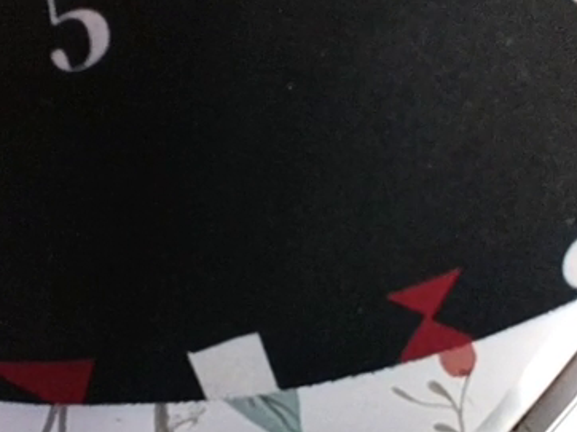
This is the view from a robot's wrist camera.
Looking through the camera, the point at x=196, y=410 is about 3.3 inches away.
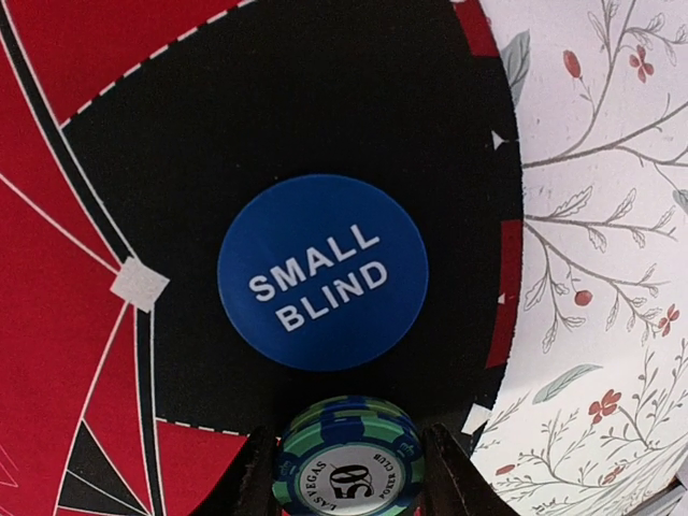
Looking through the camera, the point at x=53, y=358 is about 3.4 inches away.
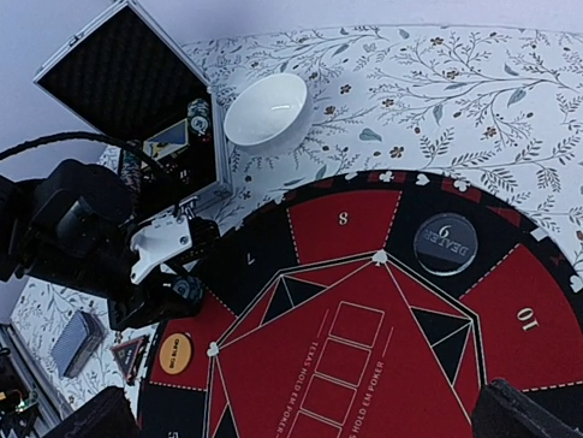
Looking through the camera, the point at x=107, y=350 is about 19.7 inches away.
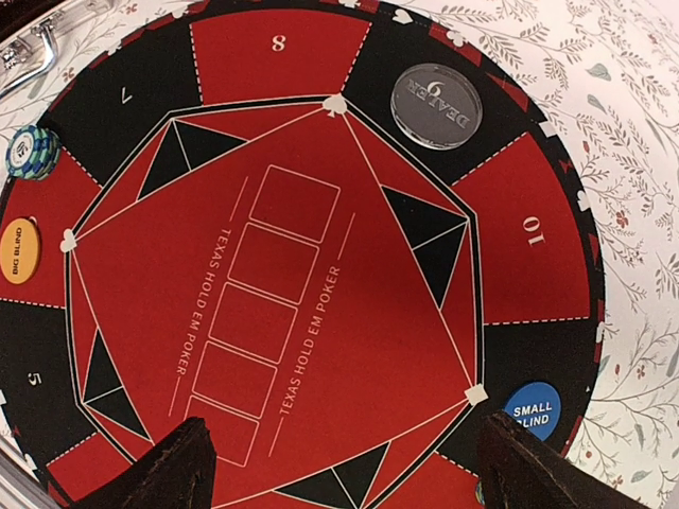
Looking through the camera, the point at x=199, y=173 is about 8.2 inches away.
